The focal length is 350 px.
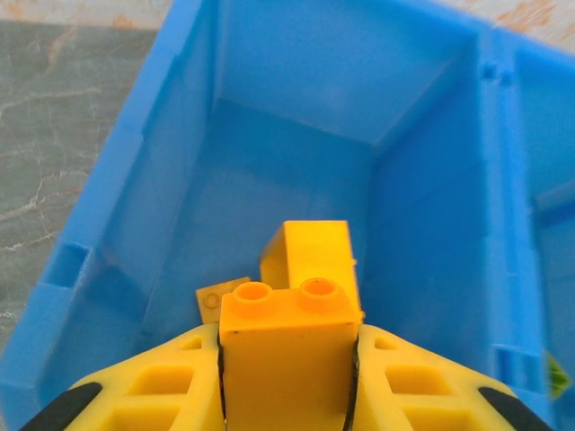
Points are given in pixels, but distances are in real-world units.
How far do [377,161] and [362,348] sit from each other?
0.676ft

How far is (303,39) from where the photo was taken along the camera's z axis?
201 mm

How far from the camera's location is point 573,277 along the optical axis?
0.252 metres

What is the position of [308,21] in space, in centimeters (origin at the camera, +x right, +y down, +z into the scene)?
(1.4, -10.6, 19.1)

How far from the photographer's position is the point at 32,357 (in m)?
0.089

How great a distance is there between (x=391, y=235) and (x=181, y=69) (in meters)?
0.147

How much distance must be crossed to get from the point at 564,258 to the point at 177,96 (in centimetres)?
29.1

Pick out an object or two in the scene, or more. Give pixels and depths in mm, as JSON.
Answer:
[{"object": "orange brick", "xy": [285, 316], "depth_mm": 81}]

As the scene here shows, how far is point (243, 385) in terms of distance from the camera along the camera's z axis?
0.078m

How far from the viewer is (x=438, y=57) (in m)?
0.195

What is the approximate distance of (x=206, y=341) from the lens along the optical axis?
0.080 metres

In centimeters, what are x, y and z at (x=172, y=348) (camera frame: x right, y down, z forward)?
(-2.4, 2.9, 7.7)

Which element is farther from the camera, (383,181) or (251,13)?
(383,181)

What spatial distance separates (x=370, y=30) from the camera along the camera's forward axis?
0.189m

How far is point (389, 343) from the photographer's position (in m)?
0.079

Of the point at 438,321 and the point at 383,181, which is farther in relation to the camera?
the point at 383,181

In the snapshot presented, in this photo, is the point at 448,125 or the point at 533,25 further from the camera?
the point at 533,25

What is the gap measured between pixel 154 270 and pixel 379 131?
0.181m
